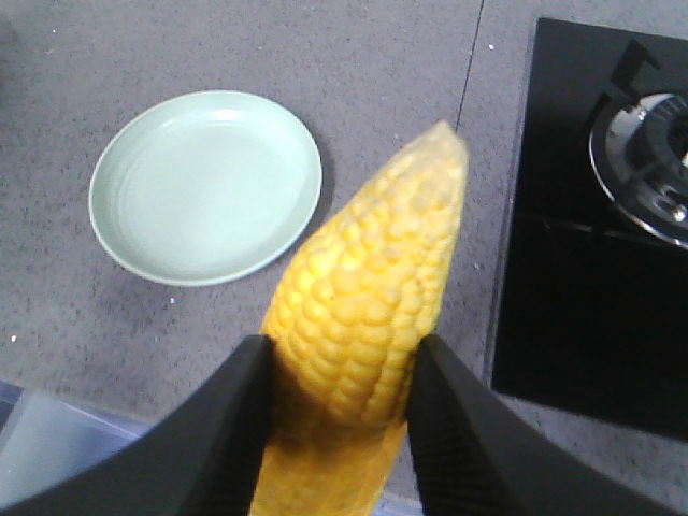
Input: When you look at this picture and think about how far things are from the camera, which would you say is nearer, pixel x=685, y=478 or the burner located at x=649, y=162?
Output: pixel x=685, y=478
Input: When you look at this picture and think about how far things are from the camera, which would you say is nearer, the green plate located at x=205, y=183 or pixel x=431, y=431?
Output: pixel x=431, y=431
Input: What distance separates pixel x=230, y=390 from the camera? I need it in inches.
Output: 3.5 in
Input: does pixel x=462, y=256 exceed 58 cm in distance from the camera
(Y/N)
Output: N
